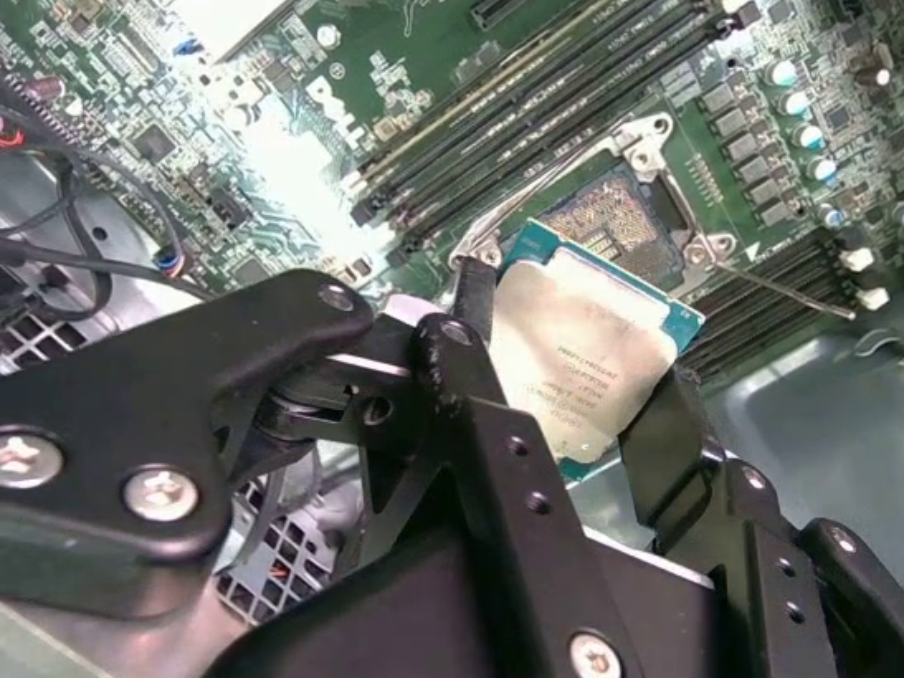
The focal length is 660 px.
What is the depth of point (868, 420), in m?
0.249
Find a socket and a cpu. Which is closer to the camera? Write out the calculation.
Socket: pixel (620, 210), depth ≈ 26.2 cm
Cpu: pixel (584, 358), depth ≈ 14.3 cm
Depths: 14.3 < 26.2
Answer: cpu
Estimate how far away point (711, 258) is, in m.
0.272
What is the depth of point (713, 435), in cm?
13.1
